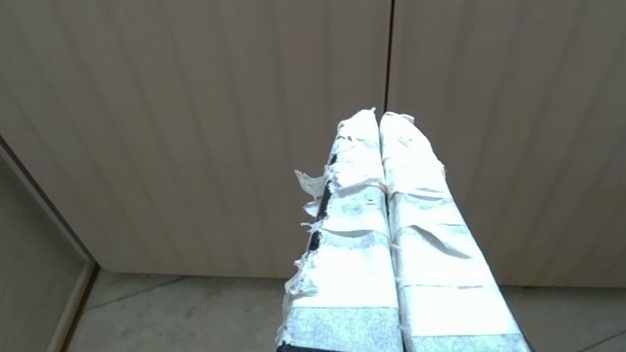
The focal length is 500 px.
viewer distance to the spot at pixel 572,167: 52 centimeters.
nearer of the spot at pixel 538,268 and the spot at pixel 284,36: The spot at pixel 284,36.
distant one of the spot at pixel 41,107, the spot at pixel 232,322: The spot at pixel 232,322.
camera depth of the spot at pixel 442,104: 46 centimeters.
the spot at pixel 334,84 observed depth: 45 centimeters.
